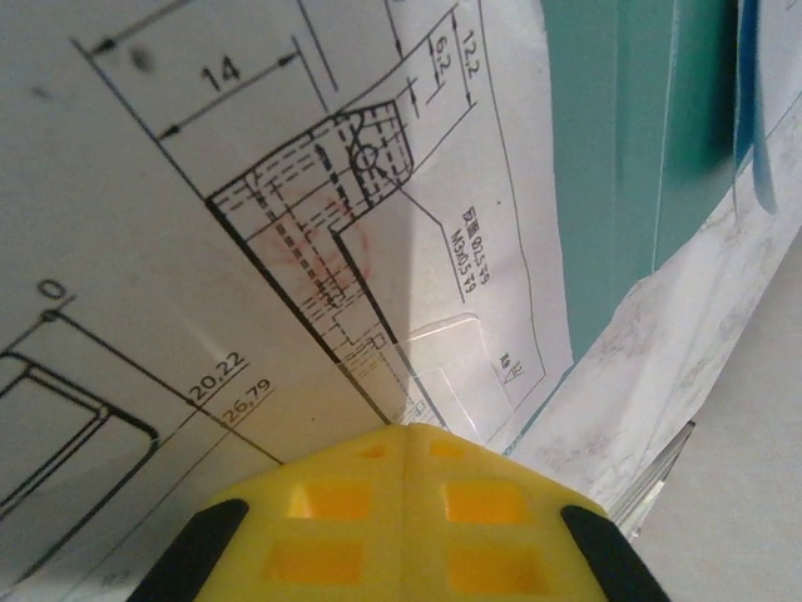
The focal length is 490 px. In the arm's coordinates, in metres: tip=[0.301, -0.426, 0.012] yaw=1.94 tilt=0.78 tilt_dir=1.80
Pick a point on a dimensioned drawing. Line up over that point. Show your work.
Dimensioned drawing: at (251, 251)
Spot straight below the gripper: (397, 446)
Offset right in the picture: about -0.023 m
Offset up in the picture: about 0.053 m
Picture right, in the arm's axes = (cos(yaw), sin(yaw)) = (cos(1.94), sin(1.94)) = (-0.361, 0.933)
Picture up, in the arm's axes = (-sin(yaw), cos(yaw)) = (-0.933, -0.361)
Move = offset right * picture right + offset up * picture up = -0.023 * (-0.361, 0.933) + 0.053 * (-0.933, -0.361) = (-0.041, -0.041) m
Goal = tip + move = (0.301, -0.426) + (-0.041, -0.041) = (0.260, -0.467) m
Length of the move = sqrt((-0.041)^2 + (-0.041)^2) = 0.058 m
Lined up before moving (within 0.02 m)? 0.058 >= 0.02, so no
